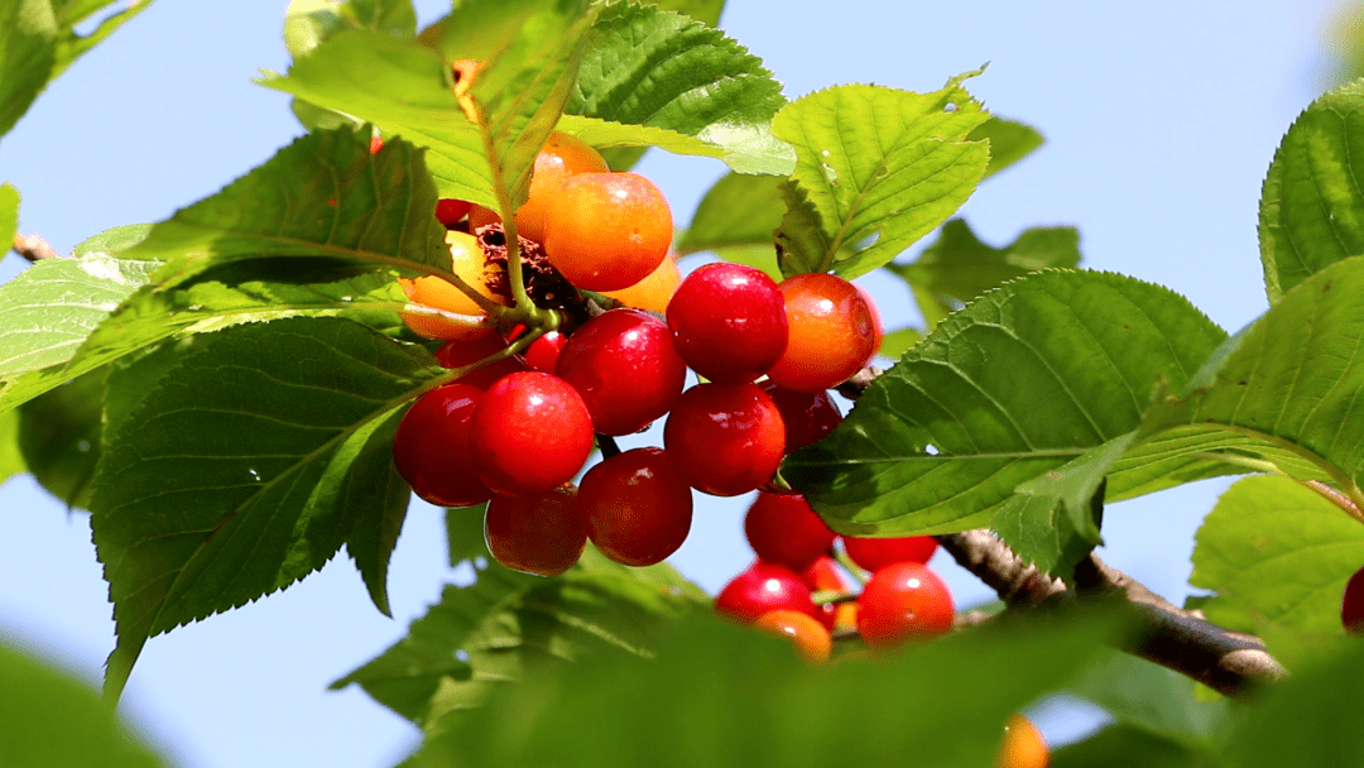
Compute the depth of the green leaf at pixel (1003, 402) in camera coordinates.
Approx. 9.7 inches
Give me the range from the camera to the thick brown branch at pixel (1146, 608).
Approx. 10.6 inches
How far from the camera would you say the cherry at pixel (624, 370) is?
Approx. 9.6 inches
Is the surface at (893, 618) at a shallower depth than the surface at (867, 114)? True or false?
False
